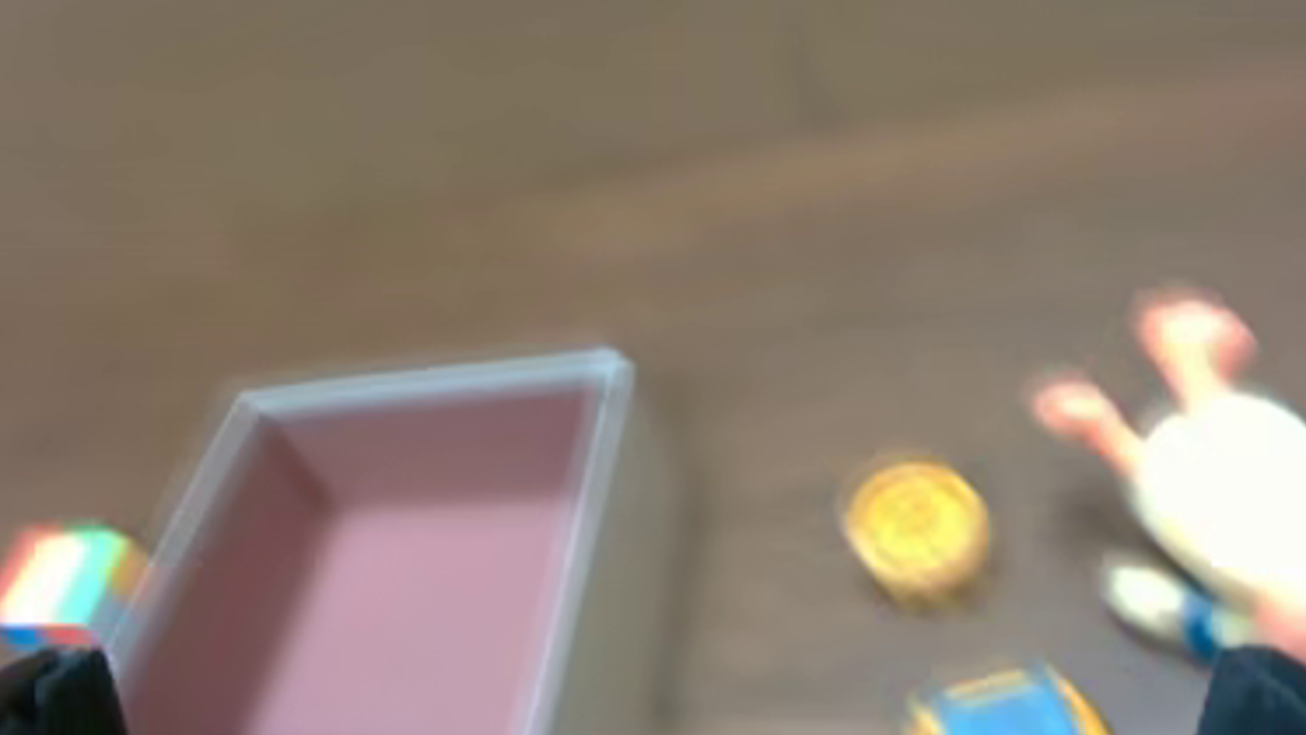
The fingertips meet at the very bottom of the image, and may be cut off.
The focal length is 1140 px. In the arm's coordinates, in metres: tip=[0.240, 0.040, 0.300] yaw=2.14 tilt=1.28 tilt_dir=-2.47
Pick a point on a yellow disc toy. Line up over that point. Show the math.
Yellow disc toy: pixel (919, 533)
Going straight down, the gripper lands: below the picture
Offset right in the picture ~ 0.016 m
Offset up in the picture ~ 0.215 m
Picture right, in the arm's axes = (cos(yaw), sin(yaw)) = (cos(2.14), sin(2.14)) = (-0.539, 0.842)
Picture up, in the arm's axes = (-sin(yaw), cos(yaw)) = (-0.842, -0.539)
Move = offset right * picture right + offset up * picture up = 0.016 * (-0.539, 0.842) + 0.215 * (-0.842, -0.539) = (-0.190, -0.102) m
Goal = tip + move = (0.240, 0.040) + (-0.190, -0.102) = (0.050, -0.062) m
Length of the move = sqrt((-0.190)**2 + (-0.102)**2) = 0.216 m
Already lined up (within 0.02 m)? 0.216 >= 0.02, so no
